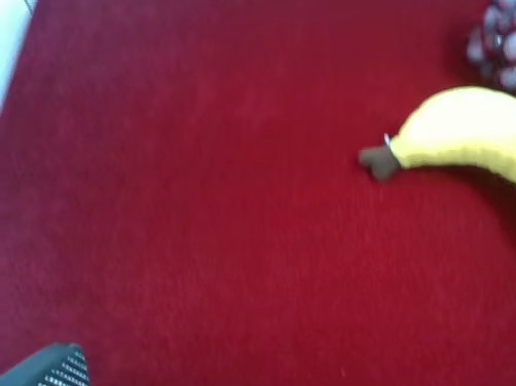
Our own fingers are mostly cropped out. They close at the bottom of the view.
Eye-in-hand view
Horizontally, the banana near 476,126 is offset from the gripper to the right.
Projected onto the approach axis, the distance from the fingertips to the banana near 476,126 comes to 318 mm.
